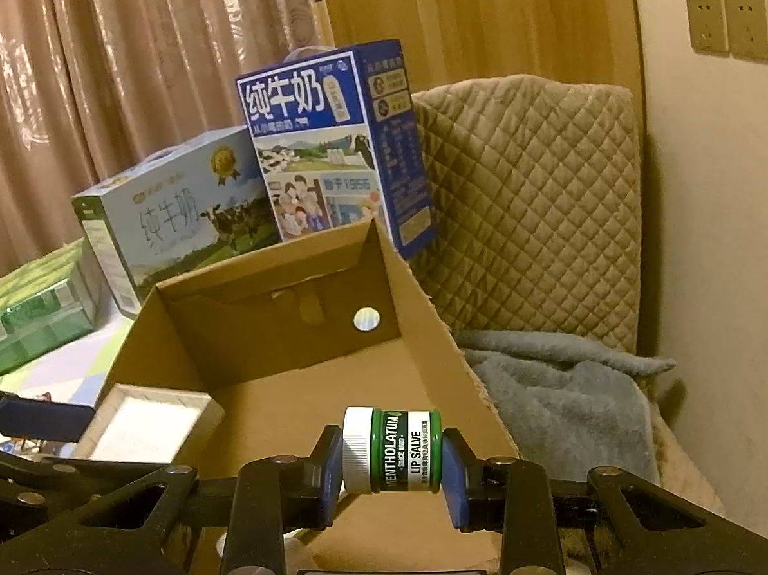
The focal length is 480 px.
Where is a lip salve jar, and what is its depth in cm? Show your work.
Location: (391, 449)
Opposite edges: (392, 410), (392, 491)
Size in the image = 491 − 410 = 81 px
Real size ≈ 2.3 cm
Distance from the camera = focal length × real size ÷ size in the image = 480 × 2.3 ÷ 81 = 13.6 cm
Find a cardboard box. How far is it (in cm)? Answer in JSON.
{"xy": [258, 330], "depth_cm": 44.3}
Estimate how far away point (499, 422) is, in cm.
18.1
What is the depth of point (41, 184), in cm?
138.8
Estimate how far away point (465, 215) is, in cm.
69.7
